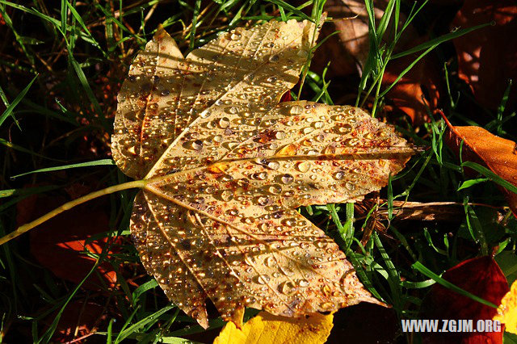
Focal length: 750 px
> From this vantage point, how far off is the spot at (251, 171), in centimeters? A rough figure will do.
Approx. 24 cm.
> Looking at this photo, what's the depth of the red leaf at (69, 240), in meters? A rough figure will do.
Approx. 0.27 m.
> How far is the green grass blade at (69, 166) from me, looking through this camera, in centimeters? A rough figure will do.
Approx. 25 cm.
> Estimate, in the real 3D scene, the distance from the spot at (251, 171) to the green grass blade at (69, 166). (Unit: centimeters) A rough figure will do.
Approx. 6 cm.
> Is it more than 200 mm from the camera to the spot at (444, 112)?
Yep.
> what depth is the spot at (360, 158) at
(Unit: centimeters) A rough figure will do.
Approx. 24 cm.
